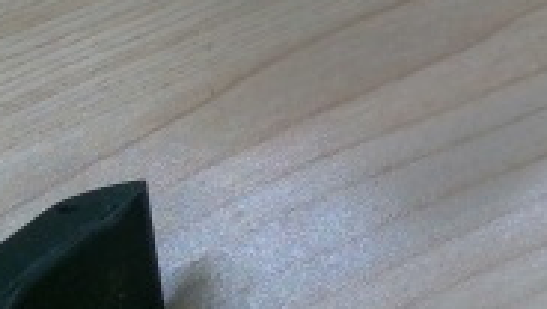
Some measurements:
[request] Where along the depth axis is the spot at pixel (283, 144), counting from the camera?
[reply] 4.3 inches.
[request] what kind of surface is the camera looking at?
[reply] pale, grained wood
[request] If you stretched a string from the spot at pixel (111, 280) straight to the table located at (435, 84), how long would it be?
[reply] 2.5 inches.
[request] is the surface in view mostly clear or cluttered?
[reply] mostly clear
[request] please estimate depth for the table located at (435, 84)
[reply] 4.4 inches.
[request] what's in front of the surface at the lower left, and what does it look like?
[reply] A black, angular piece, probably a gripper finger, is in front of the surface there.
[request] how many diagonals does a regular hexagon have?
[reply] nine
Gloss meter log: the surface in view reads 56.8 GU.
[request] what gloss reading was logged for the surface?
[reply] The logged gloss reading is 56.8 GU.
